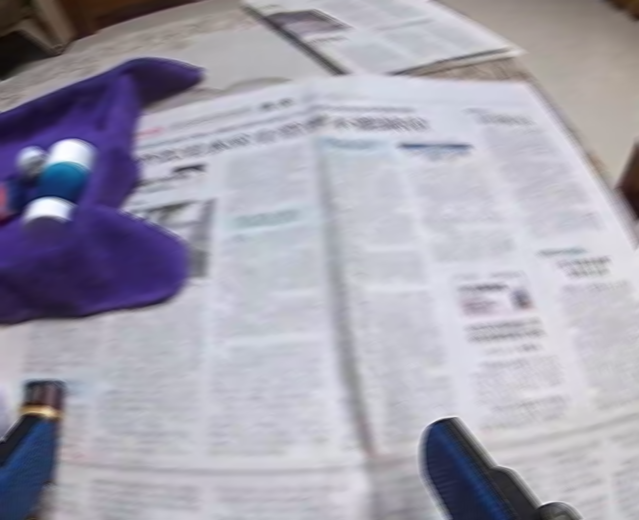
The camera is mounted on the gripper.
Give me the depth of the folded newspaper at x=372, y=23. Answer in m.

0.400m

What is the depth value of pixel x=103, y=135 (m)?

0.249m

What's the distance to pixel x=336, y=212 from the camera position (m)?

0.234m

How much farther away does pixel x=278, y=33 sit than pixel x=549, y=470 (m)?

0.259m

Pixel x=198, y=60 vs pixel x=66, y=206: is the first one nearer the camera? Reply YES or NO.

NO

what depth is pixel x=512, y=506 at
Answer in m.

0.072m

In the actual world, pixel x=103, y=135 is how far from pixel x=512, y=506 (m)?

0.285m

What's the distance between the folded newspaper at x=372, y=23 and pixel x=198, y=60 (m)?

0.182m

